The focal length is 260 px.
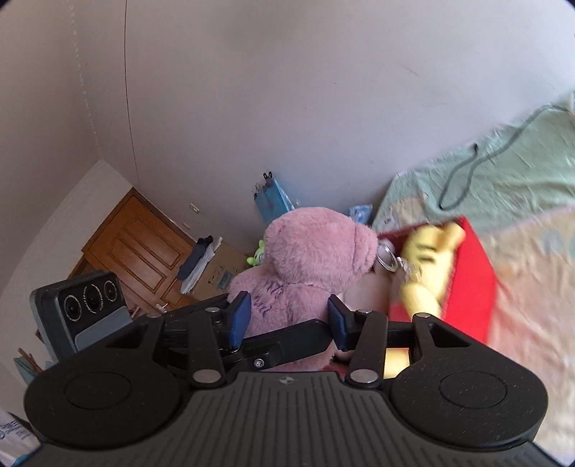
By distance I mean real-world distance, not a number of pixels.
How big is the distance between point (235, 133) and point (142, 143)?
0.953 metres

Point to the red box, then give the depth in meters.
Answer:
(471, 284), 0.231 meters

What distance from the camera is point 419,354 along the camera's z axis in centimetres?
6.6

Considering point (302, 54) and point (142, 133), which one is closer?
point (302, 54)

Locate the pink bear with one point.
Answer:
(304, 266)

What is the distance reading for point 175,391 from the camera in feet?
0.157

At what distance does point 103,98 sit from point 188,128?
2.948 ft

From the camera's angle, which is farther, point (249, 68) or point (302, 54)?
point (249, 68)

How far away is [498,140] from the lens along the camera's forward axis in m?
0.428

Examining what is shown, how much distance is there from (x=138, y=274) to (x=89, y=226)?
0.745m

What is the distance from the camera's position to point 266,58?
651mm

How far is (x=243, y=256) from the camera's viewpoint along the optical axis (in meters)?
1.513

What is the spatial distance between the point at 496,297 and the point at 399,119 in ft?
1.667

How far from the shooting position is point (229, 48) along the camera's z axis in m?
0.669

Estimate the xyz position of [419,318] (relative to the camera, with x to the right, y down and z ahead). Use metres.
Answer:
(0.047, 0.031, 0.083)

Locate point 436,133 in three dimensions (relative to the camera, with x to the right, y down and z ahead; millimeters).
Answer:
(377, -250, 571)

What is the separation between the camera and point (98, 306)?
16.3cm

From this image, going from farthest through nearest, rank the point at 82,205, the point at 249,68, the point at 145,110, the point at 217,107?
the point at 82,205 > the point at 145,110 > the point at 217,107 > the point at 249,68

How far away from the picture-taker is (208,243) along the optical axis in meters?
1.517
